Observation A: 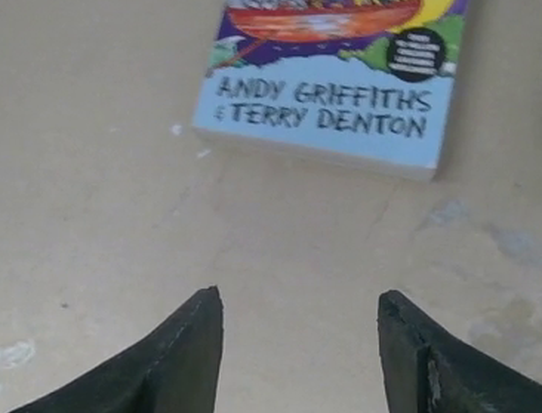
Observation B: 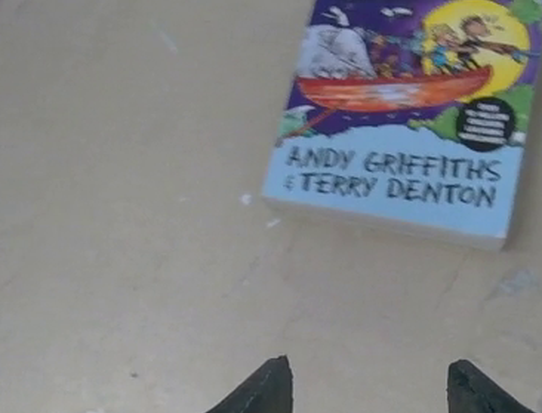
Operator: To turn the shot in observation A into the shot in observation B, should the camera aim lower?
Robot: no
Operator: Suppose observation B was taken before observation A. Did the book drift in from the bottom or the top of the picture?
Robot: the bottom
